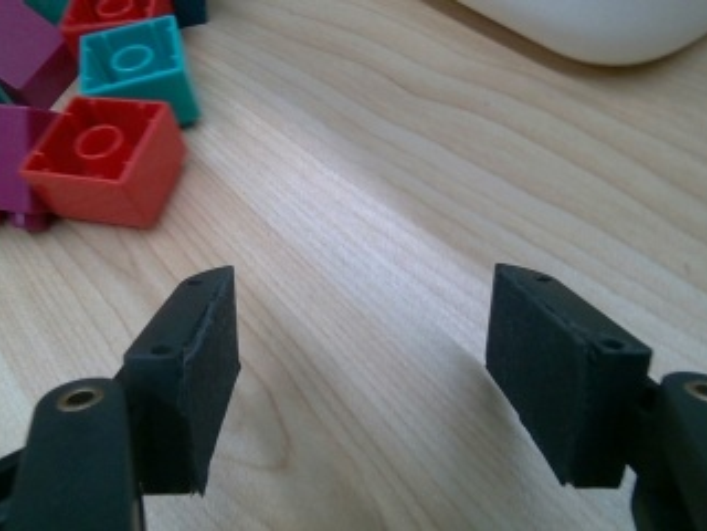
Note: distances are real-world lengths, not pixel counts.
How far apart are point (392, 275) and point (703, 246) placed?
8.1cm

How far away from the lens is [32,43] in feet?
0.518

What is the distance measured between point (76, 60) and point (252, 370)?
0.455 ft

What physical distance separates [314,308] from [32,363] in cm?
7.4

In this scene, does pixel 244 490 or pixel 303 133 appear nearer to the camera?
pixel 244 490

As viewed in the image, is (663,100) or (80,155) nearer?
(80,155)

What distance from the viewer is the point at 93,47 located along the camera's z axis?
152 millimetres

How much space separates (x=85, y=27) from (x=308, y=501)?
0.164 meters

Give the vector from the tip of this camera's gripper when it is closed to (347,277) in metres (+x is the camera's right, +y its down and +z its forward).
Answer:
(-0.003, -0.003, 0.015)

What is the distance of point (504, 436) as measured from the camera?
106 millimetres

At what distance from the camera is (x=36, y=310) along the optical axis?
0.126m

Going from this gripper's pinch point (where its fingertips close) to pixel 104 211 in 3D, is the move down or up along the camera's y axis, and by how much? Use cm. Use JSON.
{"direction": "up", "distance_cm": 2.2}

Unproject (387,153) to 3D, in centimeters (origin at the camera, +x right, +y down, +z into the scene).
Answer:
(1.1, -3.5, 15.1)

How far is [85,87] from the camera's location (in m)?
0.145

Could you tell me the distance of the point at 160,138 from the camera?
0.136 metres

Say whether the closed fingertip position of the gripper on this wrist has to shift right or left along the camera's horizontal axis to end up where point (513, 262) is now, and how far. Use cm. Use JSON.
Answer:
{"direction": "right", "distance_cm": 4.0}

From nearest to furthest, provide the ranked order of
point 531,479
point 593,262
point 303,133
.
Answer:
point 531,479, point 593,262, point 303,133

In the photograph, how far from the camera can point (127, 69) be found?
0.484 ft

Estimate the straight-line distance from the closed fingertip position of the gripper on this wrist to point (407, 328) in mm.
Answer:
16

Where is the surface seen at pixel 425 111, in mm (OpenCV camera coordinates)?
(23, -51, 160)

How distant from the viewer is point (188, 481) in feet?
0.214

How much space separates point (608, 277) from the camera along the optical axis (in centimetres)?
12.6

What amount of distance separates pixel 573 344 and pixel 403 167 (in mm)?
89

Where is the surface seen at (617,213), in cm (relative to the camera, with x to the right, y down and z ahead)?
(7.2, -1.4, 13.6)

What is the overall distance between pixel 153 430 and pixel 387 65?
151 mm

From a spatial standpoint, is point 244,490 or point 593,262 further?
point 593,262

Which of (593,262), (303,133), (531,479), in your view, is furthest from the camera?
(303,133)
